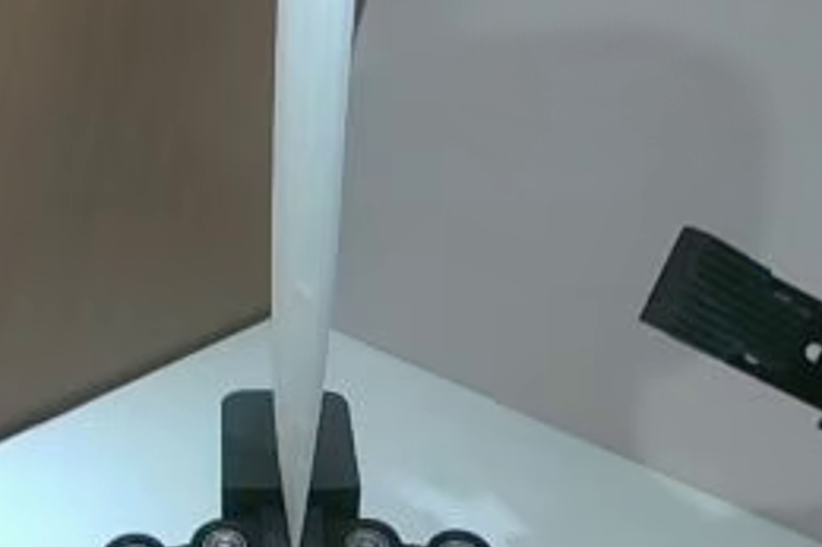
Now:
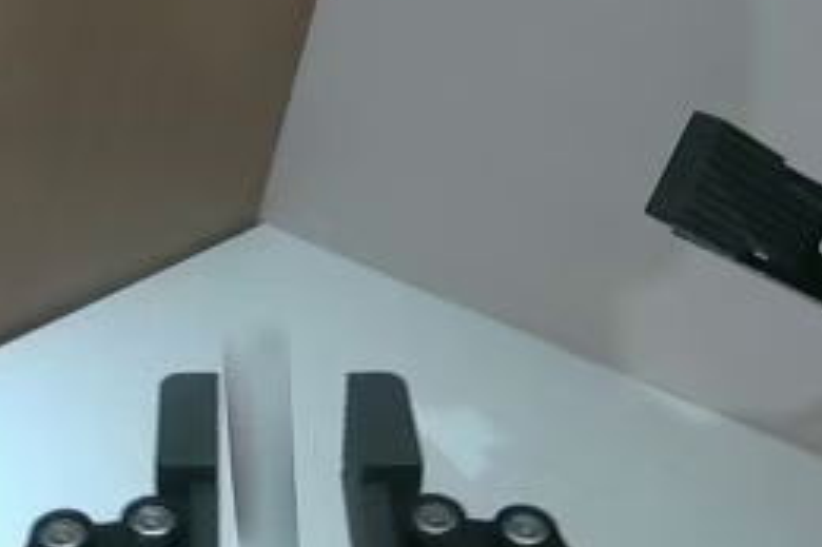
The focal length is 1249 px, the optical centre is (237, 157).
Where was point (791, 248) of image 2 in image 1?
[779, 353]
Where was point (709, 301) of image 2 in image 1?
[725, 394]
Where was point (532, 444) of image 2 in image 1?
[550, 535]
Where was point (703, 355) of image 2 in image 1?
[720, 448]
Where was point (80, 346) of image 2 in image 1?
[104, 432]
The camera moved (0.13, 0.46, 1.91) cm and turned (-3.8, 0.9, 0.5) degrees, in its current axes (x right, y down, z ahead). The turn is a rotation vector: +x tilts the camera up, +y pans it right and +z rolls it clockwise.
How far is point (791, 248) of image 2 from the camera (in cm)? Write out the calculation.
In image 1: (779, 353)
Lens distortion: small
Without the rotation = (779, 353) rotated by (3.8, -0.9, -0.5) degrees = (753, 263)
Disparity in x = 753 - 791 = -38 px
Pixels from centre = 753 - 237 = 516 px
Depth = (focal length × move right - pixels from centre × move ahead) / disparity = (1249 × 0.13 - 516 × 1.91) / (-38) = (162.37 - 985.56) / (-38) = -823.19 / (-38) = 21.7 cm
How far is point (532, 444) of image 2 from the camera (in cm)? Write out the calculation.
In image 1: (550, 535)
Lens distortion: small
Without the rotation = (550, 535) rotated by (3.8, -0.9, -0.5) degrees = (527, 442)
Disparity in x = 527 - 532 = -5 px, too small to triangulate
Estimated depth ≈ 68.7 cm
